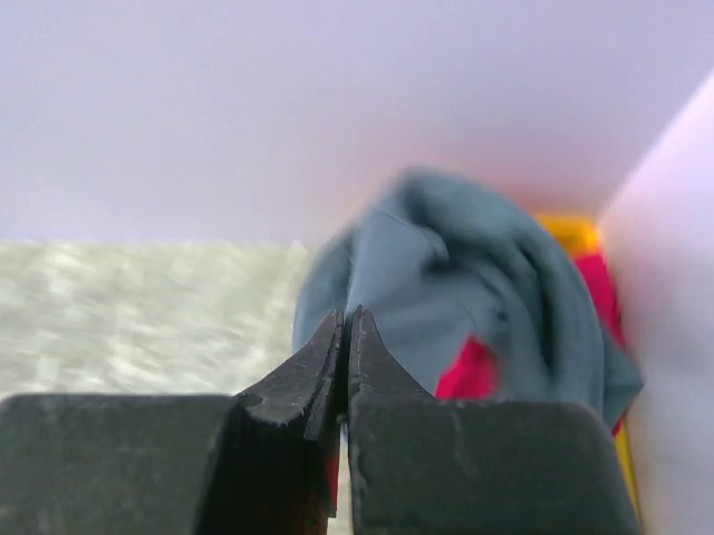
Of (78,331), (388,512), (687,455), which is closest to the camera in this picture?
(388,512)

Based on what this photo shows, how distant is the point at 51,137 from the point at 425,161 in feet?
1.21

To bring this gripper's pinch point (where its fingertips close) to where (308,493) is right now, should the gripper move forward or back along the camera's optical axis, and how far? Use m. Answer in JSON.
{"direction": "back", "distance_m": 0.086}

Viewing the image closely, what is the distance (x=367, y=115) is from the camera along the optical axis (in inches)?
14.86

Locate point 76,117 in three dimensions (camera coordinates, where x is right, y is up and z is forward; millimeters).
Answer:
(-266, 136, 399)

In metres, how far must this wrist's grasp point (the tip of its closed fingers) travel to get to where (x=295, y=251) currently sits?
0.45

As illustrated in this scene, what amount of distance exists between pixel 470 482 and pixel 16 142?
562 mm

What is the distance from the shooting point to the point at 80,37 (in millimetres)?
319

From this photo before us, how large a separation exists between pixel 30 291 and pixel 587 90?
28.08 inches

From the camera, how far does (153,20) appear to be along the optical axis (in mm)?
303

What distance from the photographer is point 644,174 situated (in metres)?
0.40

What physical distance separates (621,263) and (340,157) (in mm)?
302

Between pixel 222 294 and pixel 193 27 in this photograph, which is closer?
pixel 193 27

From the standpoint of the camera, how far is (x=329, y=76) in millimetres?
340

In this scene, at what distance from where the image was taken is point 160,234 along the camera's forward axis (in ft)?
1.98

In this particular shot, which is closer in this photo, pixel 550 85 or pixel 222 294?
pixel 550 85

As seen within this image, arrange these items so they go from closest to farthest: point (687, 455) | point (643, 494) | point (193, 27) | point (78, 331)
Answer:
point (193, 27) < point (687, 455) < point (643, 494) < point (78, 331)

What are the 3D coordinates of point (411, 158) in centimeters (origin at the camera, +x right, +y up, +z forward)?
(4.4, 10.4, 42.8)

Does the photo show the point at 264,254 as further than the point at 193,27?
Yes

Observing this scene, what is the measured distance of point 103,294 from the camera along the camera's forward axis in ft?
1.94

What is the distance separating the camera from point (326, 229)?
0.57m

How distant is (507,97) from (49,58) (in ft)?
1.19

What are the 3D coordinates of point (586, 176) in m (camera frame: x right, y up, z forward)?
(0.220, 0.089, 0.436)

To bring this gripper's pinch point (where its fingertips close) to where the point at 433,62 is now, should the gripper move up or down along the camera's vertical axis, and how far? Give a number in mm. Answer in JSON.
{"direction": "up", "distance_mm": 168}

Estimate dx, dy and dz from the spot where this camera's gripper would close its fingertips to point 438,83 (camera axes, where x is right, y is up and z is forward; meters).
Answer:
(0.062, 0.161, 0.191)

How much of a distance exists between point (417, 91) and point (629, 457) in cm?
39.2

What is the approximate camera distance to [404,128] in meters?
0.39
